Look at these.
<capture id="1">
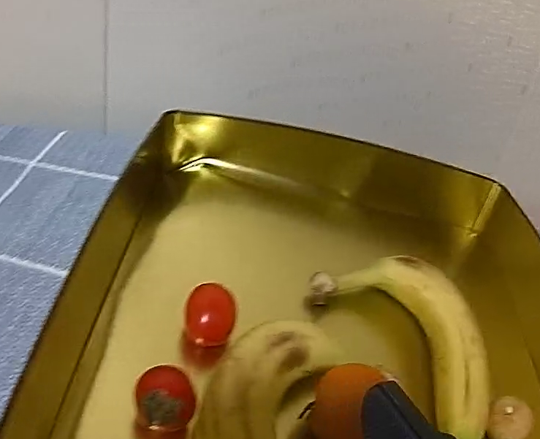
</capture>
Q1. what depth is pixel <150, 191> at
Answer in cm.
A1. 30.3

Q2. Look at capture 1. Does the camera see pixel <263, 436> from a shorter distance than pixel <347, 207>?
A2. yes

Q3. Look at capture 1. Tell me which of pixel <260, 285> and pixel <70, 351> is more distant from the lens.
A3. pixel <260, 285>

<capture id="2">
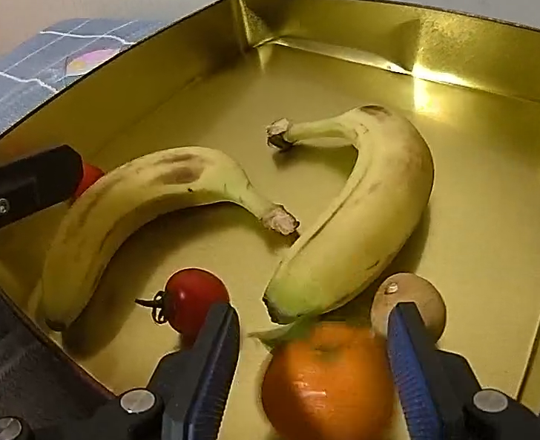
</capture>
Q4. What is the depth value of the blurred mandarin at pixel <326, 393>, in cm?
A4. 11.5

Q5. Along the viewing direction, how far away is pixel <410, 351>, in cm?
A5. 9.4

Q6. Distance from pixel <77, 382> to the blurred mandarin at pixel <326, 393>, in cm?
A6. 10.7

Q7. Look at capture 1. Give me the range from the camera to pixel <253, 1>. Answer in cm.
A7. 35.0

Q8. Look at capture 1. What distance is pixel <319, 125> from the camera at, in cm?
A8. 41.1

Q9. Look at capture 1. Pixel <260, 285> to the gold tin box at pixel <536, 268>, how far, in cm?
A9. 19.6

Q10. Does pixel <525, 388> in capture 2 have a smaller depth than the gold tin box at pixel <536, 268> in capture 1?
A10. yes

